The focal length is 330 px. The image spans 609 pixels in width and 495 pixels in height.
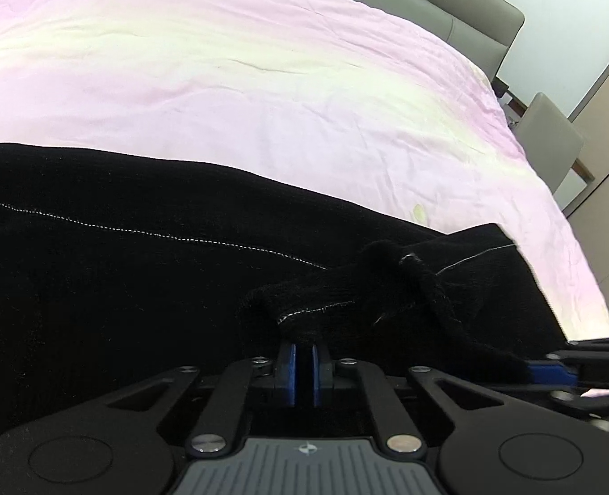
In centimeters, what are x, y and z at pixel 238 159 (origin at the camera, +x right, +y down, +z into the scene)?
(-5.7, -7.6, 27.7)

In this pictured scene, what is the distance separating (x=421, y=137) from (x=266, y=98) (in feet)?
0.80

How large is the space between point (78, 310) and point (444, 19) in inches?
53.05

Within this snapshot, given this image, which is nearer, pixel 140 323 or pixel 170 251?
pixel 140 323

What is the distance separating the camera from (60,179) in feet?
0.51

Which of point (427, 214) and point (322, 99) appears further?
point (322, 99)

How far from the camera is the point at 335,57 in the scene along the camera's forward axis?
1.699 ft

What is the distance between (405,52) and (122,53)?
622 mm

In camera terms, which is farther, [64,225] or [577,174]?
[577,174]

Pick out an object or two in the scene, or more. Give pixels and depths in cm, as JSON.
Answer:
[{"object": "black ribbed-knit pants", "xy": [127, 281], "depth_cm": 14.9}, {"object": "pink-and-pale-yellow bedsheet", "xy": [261, 103], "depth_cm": 35.2}]

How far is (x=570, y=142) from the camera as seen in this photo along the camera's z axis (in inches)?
40.14

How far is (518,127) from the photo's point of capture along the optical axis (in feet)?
3.28

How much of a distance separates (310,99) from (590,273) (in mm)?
714

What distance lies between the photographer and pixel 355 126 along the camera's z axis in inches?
15.66

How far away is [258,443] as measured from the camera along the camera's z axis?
5.9cm

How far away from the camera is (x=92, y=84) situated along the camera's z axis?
0.27 m

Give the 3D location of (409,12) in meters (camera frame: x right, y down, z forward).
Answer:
(0.355, -0.821, 0.900)

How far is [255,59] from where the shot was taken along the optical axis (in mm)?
420
